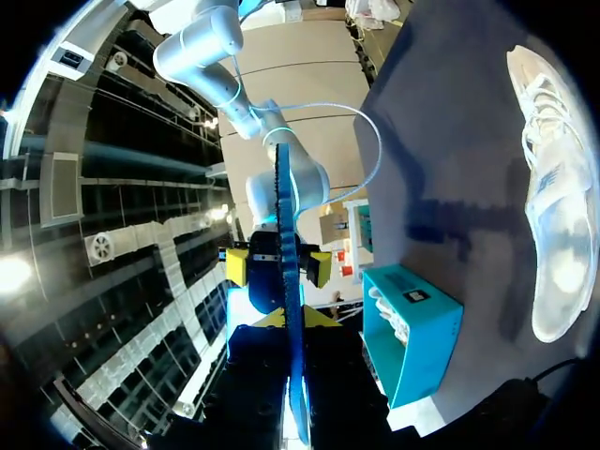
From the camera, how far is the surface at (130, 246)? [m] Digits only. 3.461
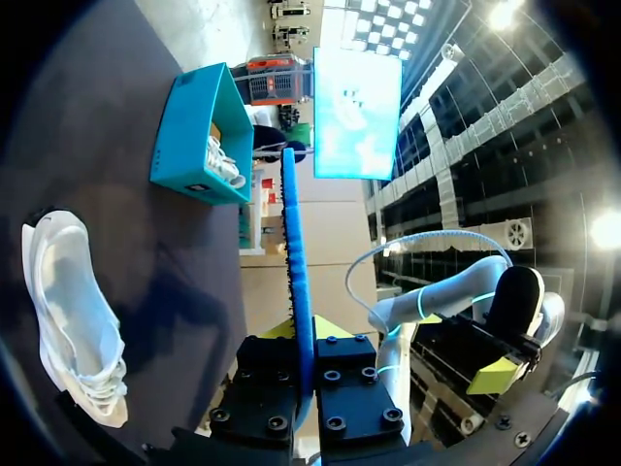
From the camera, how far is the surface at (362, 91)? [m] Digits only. 1.125
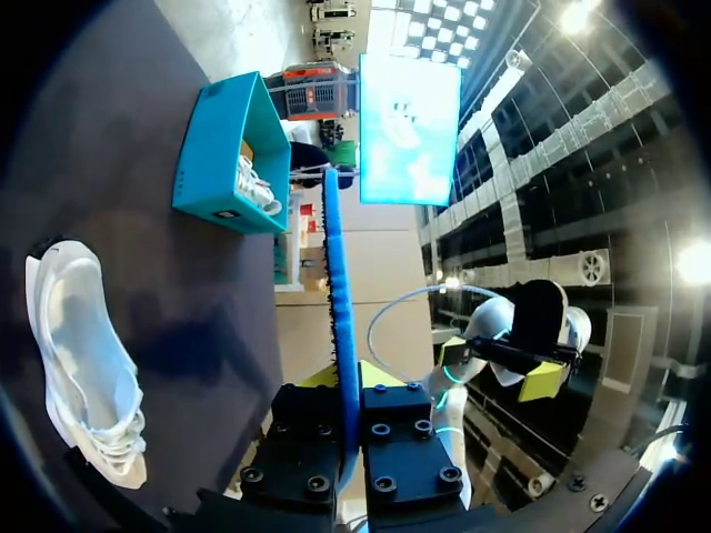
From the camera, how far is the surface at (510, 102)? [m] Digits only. 3.563
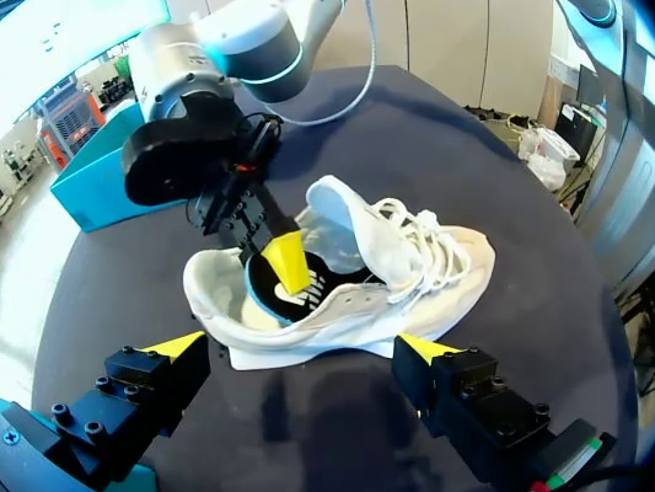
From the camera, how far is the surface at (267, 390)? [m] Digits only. 0.214
